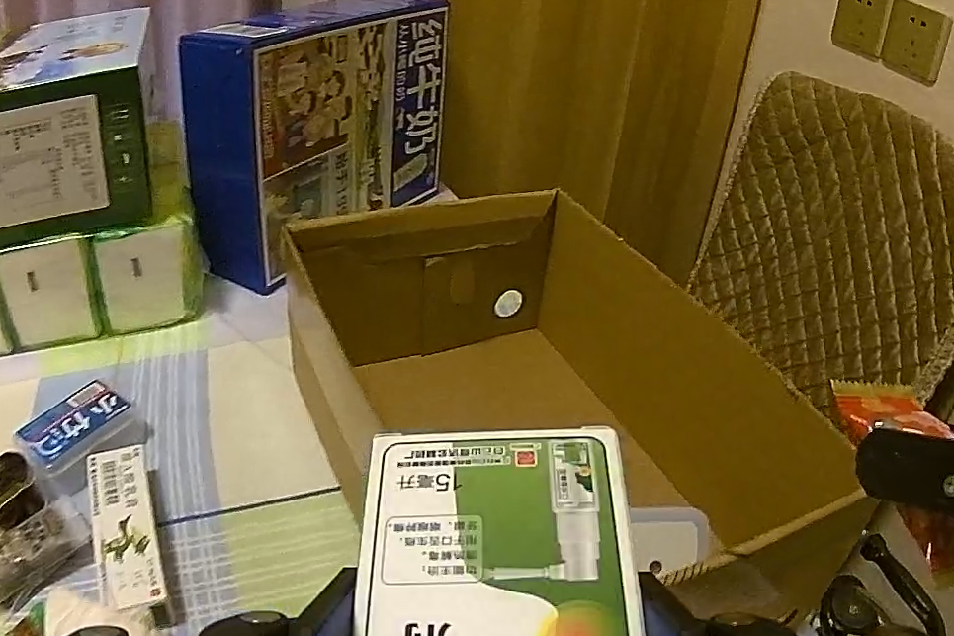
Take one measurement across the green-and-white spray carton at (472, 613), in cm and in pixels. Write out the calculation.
True size ≈ 5.4 cm
Edge pixels: (354, 610), (643, 619)
Size in pixels = √((643 - 354)² + (619 - 610)²) = 289 px
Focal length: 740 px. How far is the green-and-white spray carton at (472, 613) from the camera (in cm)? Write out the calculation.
Depth = focal length · true size / size in pixels = 740 · 5.4 / 289 = 13.8 cm
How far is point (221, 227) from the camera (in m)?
0.614
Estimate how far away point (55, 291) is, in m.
0.521
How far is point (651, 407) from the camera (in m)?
0.513
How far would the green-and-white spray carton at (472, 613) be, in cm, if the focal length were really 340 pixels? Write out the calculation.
Depth = focal length · true size / size in pixels = 340 · 5.4 / 289 = 6.4 cm
